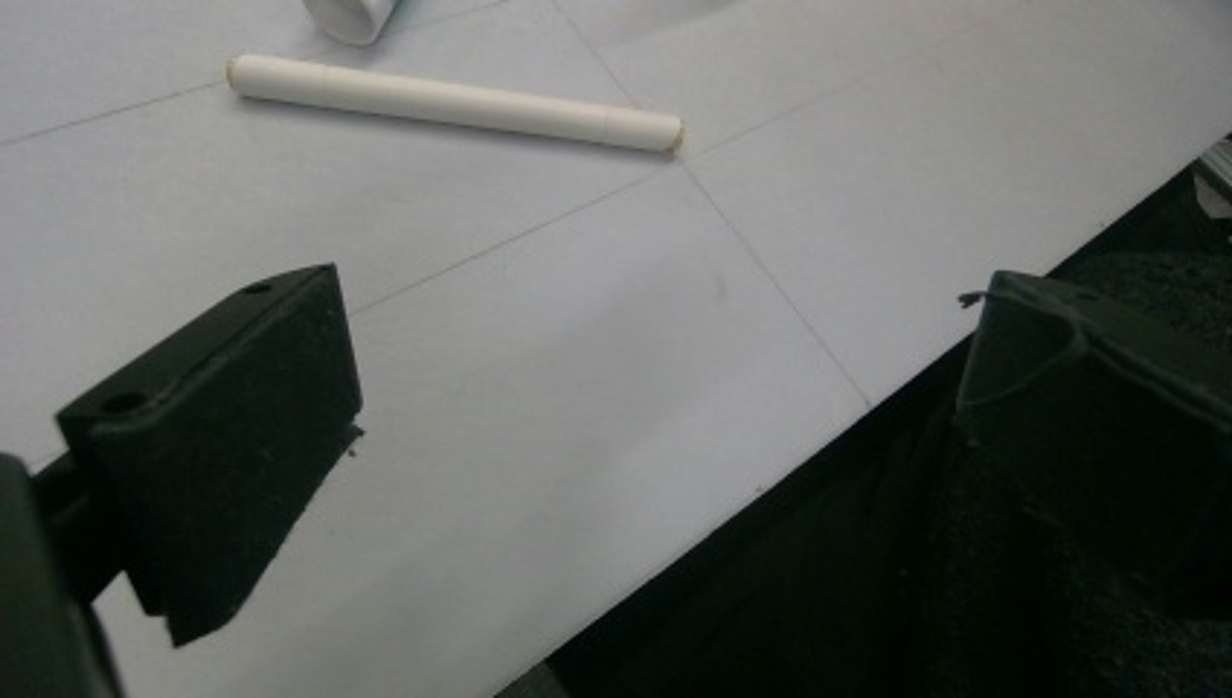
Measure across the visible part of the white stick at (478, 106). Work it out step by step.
Real size ≈ 14.6 cm
Endpoints: (227, 73), (682, 133)
Apparent size = √((682 - 227)² + (133 - 73)²) = 459 px
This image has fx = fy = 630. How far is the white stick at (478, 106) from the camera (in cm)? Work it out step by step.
Depth = focal length × real size / apparent size = 630 × 14.6 / 459 = 20.0 cm
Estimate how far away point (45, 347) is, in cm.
15.9
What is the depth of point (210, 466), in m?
0.06
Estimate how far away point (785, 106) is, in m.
0.25
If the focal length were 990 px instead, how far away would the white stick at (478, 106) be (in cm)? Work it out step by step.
Depth = focal length × real size / apparent size = 990 × 14.6 / 459 = 31.5 cm
